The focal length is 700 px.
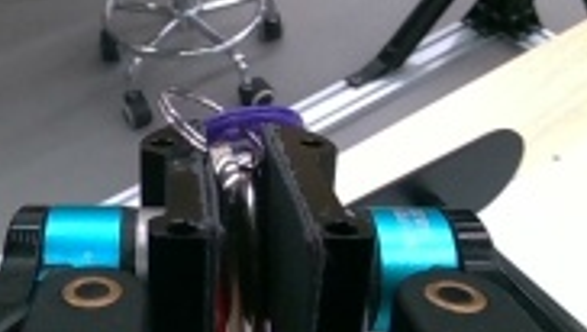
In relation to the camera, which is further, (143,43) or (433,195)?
(143,43)

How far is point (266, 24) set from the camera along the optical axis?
1.497 m

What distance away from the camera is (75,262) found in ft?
0.271

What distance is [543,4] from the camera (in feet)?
5.470

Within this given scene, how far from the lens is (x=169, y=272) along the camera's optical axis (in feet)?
0.265

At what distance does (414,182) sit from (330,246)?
0.069 m

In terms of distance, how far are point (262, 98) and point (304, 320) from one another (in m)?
1.318

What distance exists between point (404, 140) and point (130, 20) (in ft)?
3.942

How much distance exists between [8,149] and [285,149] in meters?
1.326

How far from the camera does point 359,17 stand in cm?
160.2

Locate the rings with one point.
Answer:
(240, 249)

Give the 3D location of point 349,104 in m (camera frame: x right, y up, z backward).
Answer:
(0.102, 0.119, -1.398)

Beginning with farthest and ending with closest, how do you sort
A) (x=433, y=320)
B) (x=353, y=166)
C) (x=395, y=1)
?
1. (x=395, y=1)
2. (x=353, y=166)
3. (x=433, y=320)

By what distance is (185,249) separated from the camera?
8.1cm

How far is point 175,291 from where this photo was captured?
0.081m

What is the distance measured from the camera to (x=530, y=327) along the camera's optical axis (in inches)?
2.81

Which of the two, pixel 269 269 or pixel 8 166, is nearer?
pixel 269 269

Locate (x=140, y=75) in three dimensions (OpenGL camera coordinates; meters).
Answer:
(-0.319, 0.187, -1.421)
